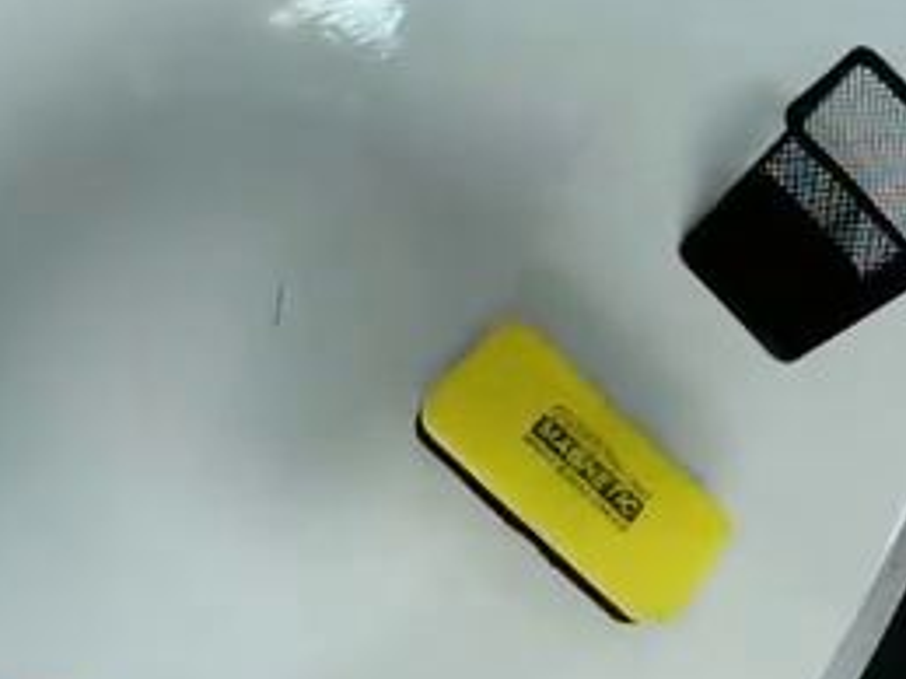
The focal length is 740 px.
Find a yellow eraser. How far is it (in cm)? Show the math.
Location: (515, 418)
Edge pixels: (459, 366), (695, 590)
Apparent span = √((695 − 459)² + (590 − 366)²) = 325 px
Real span ≈ 11.0 cm
Distance = focal length × real span ÷ apparent span = 740 × 11.0 ÷ 325 = 25.0 cm
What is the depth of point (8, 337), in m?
0.225
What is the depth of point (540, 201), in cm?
30.0
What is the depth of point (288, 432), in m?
0.246
